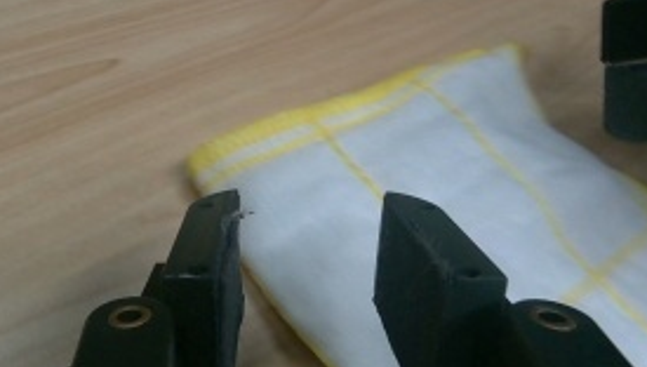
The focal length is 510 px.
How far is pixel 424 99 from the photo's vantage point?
0.187 meters

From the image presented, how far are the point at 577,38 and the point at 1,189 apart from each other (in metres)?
0.256

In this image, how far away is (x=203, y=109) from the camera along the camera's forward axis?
165 mm

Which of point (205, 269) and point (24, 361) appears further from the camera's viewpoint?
point (24, 361)

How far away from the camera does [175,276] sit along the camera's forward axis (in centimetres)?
7.0

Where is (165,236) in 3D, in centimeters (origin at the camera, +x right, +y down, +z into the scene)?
(-4.3, 1.4, 13.4)

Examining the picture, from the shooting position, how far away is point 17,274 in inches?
4.56

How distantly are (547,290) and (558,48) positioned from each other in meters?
0.145

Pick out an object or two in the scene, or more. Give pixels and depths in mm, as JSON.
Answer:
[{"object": "cloth", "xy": [471, 172], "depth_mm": 174}]

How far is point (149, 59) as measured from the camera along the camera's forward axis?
171mm

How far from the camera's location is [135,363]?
58mm

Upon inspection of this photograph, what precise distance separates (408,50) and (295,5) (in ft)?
0.162

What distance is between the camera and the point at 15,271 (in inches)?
4.56

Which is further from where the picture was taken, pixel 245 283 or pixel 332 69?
pixel 332 69

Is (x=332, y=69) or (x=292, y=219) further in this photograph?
(x=332, y=69)

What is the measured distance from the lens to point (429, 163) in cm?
17.1

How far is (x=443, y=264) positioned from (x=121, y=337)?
1.82 inches

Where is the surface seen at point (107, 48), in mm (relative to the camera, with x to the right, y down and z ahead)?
(-73, -46, 168)
